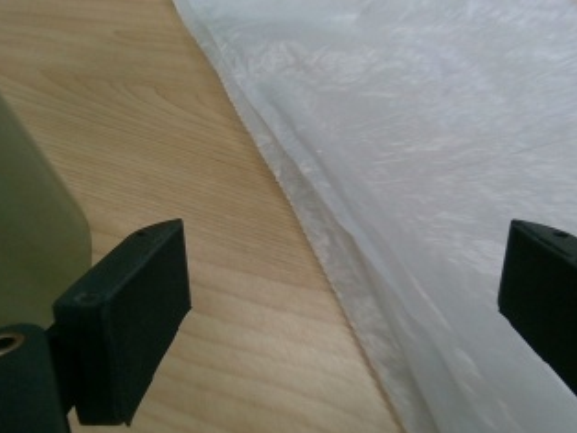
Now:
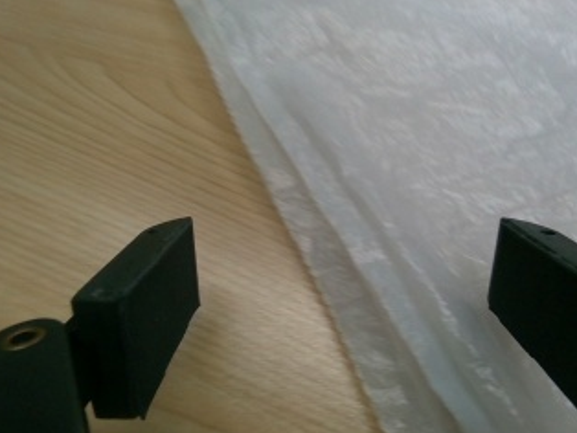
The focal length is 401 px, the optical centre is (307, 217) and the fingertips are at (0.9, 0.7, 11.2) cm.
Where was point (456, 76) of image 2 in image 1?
[377, 75]
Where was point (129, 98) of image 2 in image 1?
[171, 105]
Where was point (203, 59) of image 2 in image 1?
[216, 77]
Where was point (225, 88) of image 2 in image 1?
[230, 92]
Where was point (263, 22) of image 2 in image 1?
[254, 53]
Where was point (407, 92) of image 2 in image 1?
[345, 88]
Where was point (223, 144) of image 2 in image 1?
[232, 128]
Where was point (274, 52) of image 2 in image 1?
[261, 70]
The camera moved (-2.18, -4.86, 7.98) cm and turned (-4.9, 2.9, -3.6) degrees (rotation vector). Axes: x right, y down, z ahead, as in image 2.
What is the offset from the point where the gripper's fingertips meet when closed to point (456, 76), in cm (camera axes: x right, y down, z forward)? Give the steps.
In image 1: (377, 75)
Lens distortion: small
Corrected for the turn = (377, 75) rotated by (4.9, -2.9, 3.6) degrees = (368, 41)
Disparity in x = 368 - 456 = -88 px
Pixels from centre = 368 - 307 = 61 px
Depth = (focal length * move right - pixels from centre * move ahead) / disparity = (401 * (-2.18) - 61 * 7.98) / (-88) = (-874.18 - 486.78) / (-88) = -1360.96 / (-88) = 15.5 cm
Right of the camera = (x - centre x) * depth / focal length = (456 - 307) * 15.5 / 401 = 5.8 cm
Down from the camera = (y - centre y) * depth / focal length = (76 - 217) * 15.5 / 401 = -5.5 cm
From the fingertips = (right, down, depth) - fingertips = (5.8, -5.5, 15.5) - (0.9, 0.7, 11.2) = (4.9, -6.2, 4.3) cm
Would the fingertips close on that exact spot? no
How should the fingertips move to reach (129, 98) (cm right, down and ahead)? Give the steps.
In image 1: (171, 105)
Lens distortion: small
Corrected for the turn = (171, 105) rotated by (4.9, -2.9, 3.6) degrees = (152, 55)
Disparity in y = 55 - 98 = -43 px
Pixels from centre = 55 - 217 = -162 px
Depth = (focal length * move down - pixels from centre * move ahead) / disparity = (401 * (-4.86) - (-162) * 7.98) / (-43) = (-1948.86 - (-1292.76)) / (-43) = -656.1 / (-43) = 15.3 cm
Right of the camera = (x - centre x) * depth / focal length = (129 - 307) * 15.3 / 401 = -6.8 cm
Down from the camera = (y - centre y) * depth / focal length = (98 - 217) * 15.3 / 401 = -4.5 cm
From the fingertips = (right, down, depth) - fingertips = (-6.8, -4.5, 15.3) - (0.9, 0.7, 11.2) = (-7.7, -5.2, 4.1) cm
Would the fingertips close on that exact spot? no
